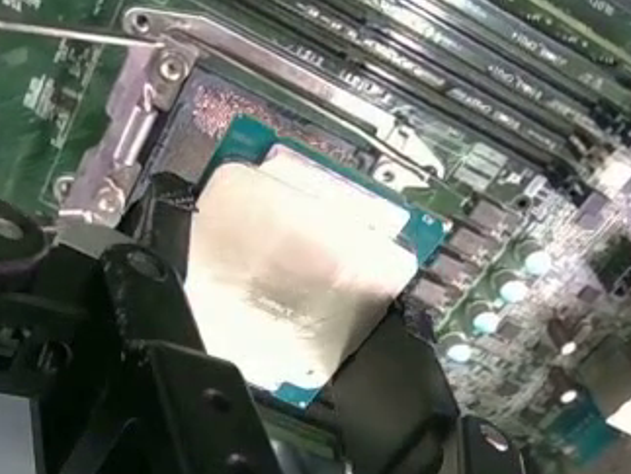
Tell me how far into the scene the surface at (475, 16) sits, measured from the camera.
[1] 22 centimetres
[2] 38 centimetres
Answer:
[1]
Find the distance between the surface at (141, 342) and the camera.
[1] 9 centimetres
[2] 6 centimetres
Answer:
[1]
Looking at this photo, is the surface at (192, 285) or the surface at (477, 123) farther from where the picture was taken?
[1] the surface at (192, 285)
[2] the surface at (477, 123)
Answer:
[2]
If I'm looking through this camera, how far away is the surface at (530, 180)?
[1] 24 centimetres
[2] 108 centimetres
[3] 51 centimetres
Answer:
[1]
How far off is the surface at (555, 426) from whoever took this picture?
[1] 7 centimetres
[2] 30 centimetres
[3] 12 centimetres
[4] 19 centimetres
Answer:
[2]
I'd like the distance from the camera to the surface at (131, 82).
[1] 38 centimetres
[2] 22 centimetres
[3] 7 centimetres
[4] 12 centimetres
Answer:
[2]
